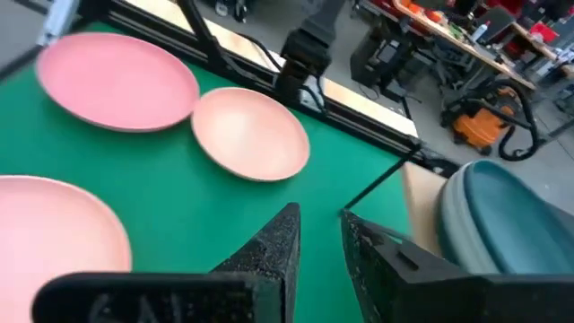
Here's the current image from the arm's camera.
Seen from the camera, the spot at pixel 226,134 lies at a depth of 0.449 m.
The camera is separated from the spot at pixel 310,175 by 0.486 m.
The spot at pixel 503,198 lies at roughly 0.301 m from the camera.
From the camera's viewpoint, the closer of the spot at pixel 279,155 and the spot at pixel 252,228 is the spot at pixel 252,228.
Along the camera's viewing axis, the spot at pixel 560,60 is 2.555 m out.
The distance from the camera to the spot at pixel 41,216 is 0.274 m.
